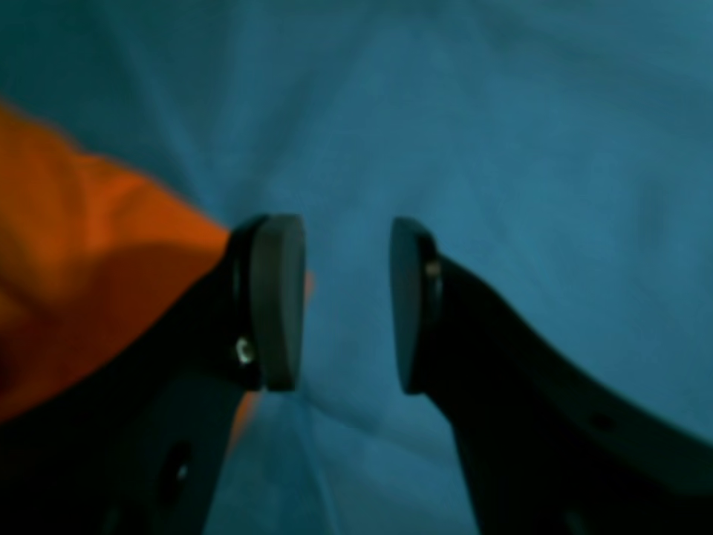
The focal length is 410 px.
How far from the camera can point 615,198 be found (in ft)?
0.673

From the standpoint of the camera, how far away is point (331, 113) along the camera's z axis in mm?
207

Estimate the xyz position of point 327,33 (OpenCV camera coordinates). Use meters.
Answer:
(-0.015, -0.121, 0.211)

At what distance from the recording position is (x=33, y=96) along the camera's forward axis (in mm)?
205

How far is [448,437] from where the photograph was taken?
193 mm

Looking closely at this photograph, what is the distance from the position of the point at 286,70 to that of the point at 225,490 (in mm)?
210

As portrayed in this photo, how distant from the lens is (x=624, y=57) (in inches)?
8.30

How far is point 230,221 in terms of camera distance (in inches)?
7.92

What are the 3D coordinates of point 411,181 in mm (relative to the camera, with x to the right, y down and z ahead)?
(27, -43, 205)

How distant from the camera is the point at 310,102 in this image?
208mm

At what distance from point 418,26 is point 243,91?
0.096 metres

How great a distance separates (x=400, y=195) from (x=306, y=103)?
67mm

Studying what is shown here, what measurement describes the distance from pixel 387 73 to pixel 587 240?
130 millimetres

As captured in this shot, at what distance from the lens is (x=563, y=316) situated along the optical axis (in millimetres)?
199

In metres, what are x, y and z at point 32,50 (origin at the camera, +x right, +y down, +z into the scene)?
(-0.171, -0.115, 0.207)

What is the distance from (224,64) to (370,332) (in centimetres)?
15.6

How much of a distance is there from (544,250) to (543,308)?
28 millimetres

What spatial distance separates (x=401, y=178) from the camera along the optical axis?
20.5 centimetres
